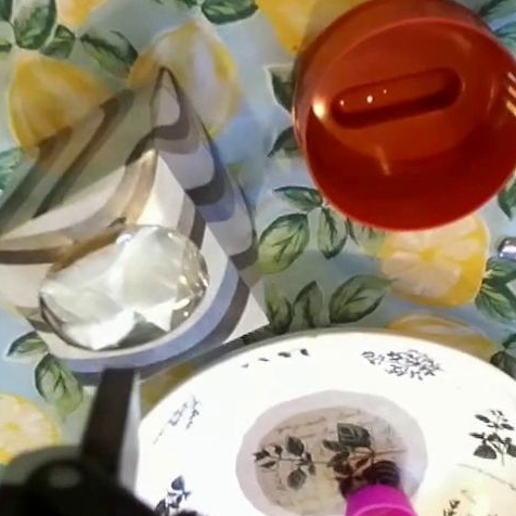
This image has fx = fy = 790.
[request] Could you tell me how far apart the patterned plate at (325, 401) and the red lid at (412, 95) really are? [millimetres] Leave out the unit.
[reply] 236
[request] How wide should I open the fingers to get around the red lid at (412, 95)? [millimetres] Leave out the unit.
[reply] 123
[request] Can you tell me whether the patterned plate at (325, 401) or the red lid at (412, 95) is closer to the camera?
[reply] red lid
